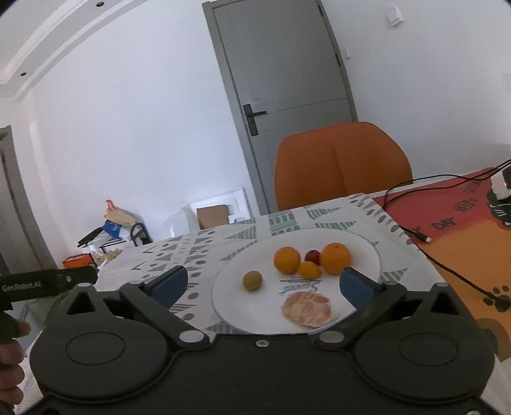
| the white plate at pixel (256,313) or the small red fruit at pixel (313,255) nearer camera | The white plate. |
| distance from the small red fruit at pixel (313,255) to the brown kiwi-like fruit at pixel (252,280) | 8.9 cm. |
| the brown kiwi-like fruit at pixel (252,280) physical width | 2.6 cm. |
